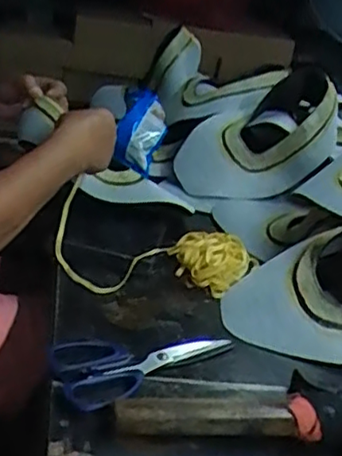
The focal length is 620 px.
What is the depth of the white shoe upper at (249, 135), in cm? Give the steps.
Edge pixels: (177, 181), (336, 93)
Actual size ≈ 25.5 cm
Size in the image = √((336 - 177)² + (181 - 93)²) = 182 px
Distance from the camera = focal length × actual size / size in the image = 620 × 25.5 / 182 = 86.9 cm
